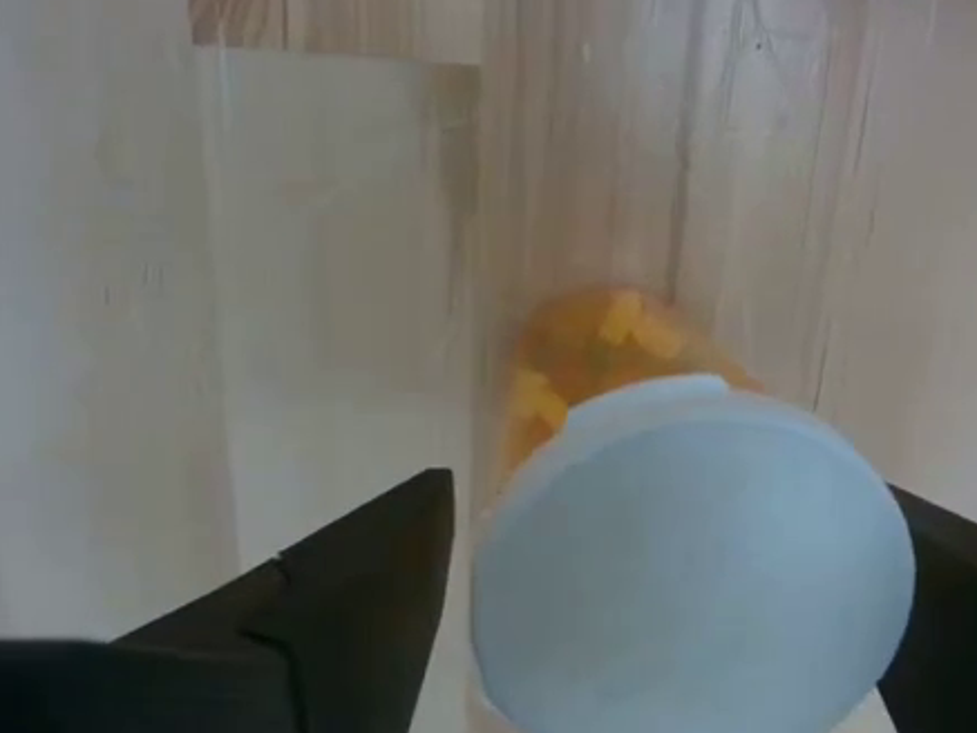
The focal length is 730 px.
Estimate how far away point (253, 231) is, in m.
0.120
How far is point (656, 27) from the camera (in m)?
0.115
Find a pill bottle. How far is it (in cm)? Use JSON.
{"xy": [685, 550], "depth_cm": 7.2}
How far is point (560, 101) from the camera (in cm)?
11.7
